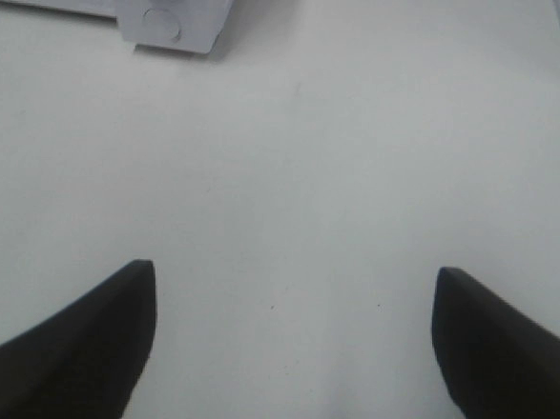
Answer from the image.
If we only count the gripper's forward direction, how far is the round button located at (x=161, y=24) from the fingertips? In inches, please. around 15.3 inches
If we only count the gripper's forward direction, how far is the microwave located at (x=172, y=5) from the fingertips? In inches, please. around 14.8 inches
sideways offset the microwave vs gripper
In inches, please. left by 4.4 inches
